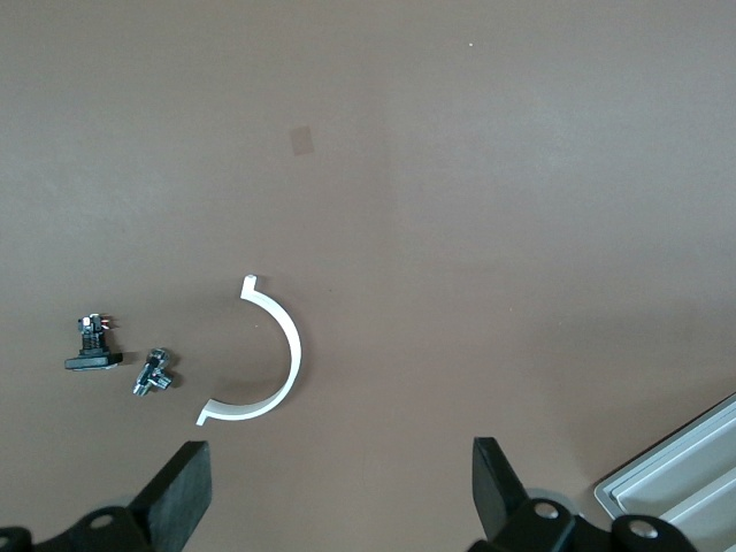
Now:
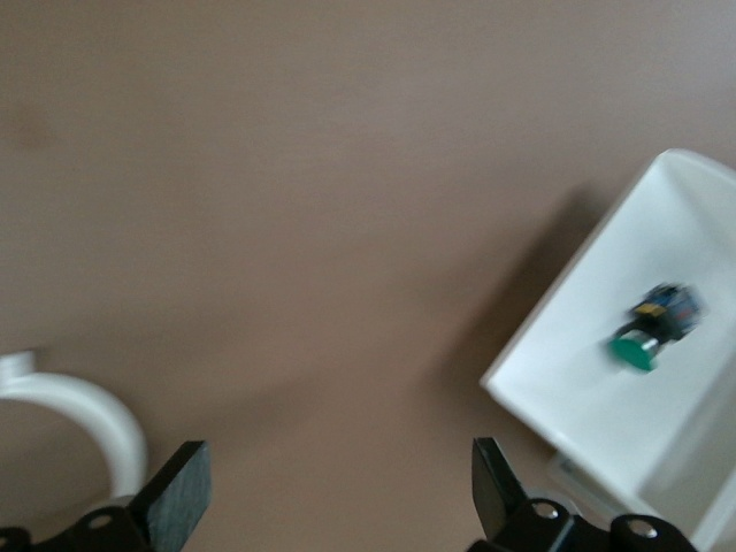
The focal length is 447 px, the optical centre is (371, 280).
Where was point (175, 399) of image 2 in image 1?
[332, 335]
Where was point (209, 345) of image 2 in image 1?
[365, 306]
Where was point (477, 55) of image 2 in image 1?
[620, 146]
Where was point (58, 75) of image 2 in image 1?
[328, 112]
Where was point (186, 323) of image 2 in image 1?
[355, 287]
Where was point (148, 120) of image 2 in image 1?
[372, 149]
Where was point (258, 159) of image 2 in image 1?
[434, 189]
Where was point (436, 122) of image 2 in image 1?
[572, 190]
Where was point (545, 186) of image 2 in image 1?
[652, 259]
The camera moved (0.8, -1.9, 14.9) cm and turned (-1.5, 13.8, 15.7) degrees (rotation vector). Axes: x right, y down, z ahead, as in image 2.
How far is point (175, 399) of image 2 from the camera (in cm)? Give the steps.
In image 1: (332, 335)
Lens distortion: small
Without the rotation = (332, 335) rotated by (1.5, -13.8, -15.7) degrees = (237, 350)
Disparity in x = 237 - 175 = 62 px
Pixels from centre = 237 - 371 = -134 px
Depth = (focal length * move right - pixels from centre * move ahead) / disparity = (447 * 0.8 - (-134) * 14.9) / 62 = (357.6 - (-1996.6)) / 62 = 2354.2 / 62 = 38.0 cm
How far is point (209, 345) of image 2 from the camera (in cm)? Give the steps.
In image 1: (365, 306)
Lens distortion: small
Without the rotation = (365, 306) rotated by (1.5, -13.8, -15.7) degrees = (262, 311)
Disparity in x = 262 - 209 = 53 px
Pixels from centre = 262 - 371 = -109 px
Depth = (focal length * move right - pixels from centre * move ahead) / disparity = (447 * 0.8 - (-109) * 14.9) / 53 = (357.6 - (-1624.1)) / 53 = 1981.7 / 53 = 37.4 cm
